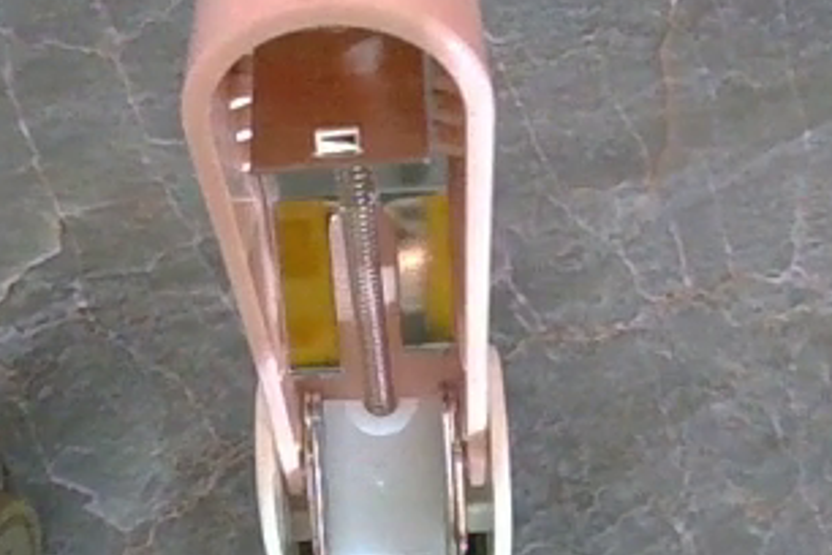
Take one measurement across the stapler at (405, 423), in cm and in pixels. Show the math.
Real span: about 2.7 cm
Edge pixels: (253, 430), (503, 420)
Apparent span = sqrt((503 - 253)^2 + (430 - 420)^2) = 250 px
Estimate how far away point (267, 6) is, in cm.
6.9
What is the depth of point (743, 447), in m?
0.136
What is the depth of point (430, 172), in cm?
8.5
